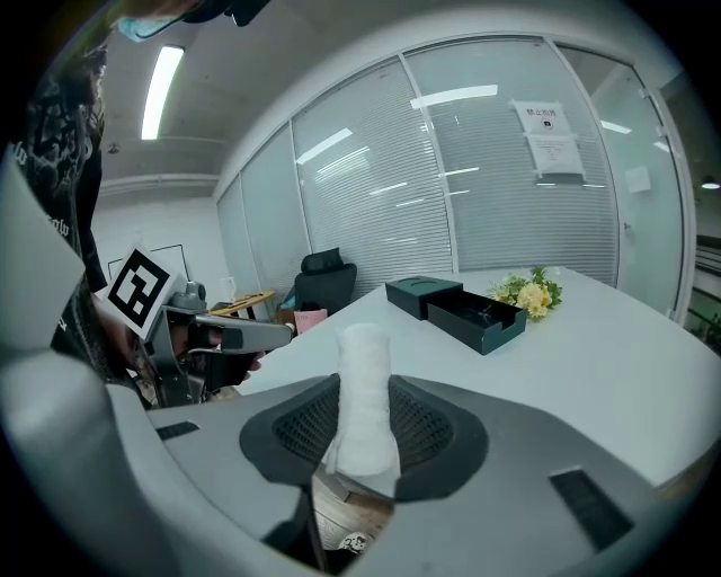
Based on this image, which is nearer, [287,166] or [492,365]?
[492,365]

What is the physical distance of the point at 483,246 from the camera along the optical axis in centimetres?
84.5

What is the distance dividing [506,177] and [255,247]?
97.02 inches

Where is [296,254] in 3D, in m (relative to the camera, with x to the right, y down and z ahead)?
(-0.640, -0.336, 1.535)

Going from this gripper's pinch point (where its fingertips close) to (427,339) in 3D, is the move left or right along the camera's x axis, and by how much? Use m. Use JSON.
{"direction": "right", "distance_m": 0.141}

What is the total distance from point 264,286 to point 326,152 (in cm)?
166.9

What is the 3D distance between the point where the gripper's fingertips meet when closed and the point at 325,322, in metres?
0.459

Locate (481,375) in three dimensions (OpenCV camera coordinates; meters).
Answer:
(0.175, 0.129, 0.210)

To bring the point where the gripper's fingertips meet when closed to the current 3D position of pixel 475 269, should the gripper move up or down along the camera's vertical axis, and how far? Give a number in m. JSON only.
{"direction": "up", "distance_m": 0.169}

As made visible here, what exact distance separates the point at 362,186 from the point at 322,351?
111.5 centimetres

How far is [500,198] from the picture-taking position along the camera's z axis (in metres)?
0.727

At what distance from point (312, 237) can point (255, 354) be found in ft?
4.513

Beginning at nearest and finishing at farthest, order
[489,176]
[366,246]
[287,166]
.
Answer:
[489,176] → [366,246] → [287,166]

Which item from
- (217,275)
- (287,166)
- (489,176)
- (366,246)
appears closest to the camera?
(489,176)

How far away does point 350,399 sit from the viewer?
9.6 cm

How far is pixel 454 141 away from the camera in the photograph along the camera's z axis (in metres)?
0.742

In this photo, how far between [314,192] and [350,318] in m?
1.214

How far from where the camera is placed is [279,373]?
30.7 cm

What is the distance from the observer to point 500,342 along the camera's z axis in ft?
0.825

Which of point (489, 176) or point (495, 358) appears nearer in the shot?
point (495, 358)

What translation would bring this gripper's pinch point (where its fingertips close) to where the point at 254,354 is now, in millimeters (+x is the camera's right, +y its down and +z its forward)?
(-122, 23, 66)

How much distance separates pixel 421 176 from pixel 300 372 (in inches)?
44.55

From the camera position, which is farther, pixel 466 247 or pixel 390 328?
pixel 466 247

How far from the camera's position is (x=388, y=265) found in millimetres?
1152

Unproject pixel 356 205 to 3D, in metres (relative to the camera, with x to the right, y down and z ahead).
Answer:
(-0.056, -0.597, 1.140)

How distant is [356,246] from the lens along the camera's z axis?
1227 mm

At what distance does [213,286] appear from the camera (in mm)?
2339
